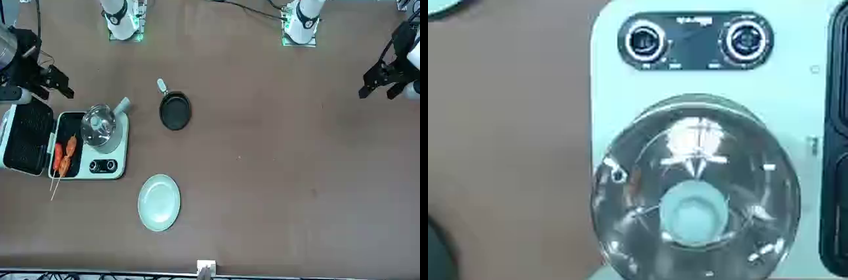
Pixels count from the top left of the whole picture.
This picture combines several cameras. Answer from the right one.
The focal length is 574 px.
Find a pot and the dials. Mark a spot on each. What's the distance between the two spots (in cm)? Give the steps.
Pot: pixel (696, 237), depth ≈ 39.8 cm
Dials: pixel (696, 40), depth ≈ 49.6 cm
Gap across the image ≈ 15.6 cm
Depth gap = 49.6 - 39.8 = 9.8 cm
Straight-line distance = √(gap across the image² + depth gap²) = √(15.6² + 9.8²) = 18.4 cm
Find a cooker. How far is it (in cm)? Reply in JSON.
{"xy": [792, 108], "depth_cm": 50.2}
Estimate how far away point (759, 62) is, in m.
0.493
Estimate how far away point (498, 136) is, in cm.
57.5
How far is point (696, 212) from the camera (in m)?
0.399
